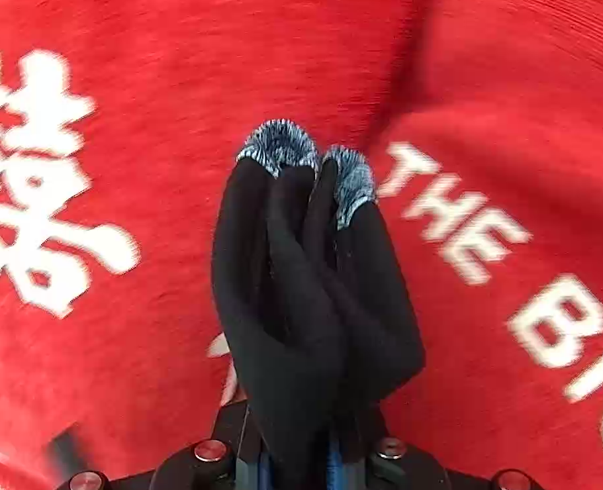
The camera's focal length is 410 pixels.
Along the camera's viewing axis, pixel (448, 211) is 7.1 in out.
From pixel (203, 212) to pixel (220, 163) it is 1.3 in.
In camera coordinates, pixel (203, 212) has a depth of 9.3 in.
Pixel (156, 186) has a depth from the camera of 8.9 in.
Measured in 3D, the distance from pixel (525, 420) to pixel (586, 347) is 1.4 in.
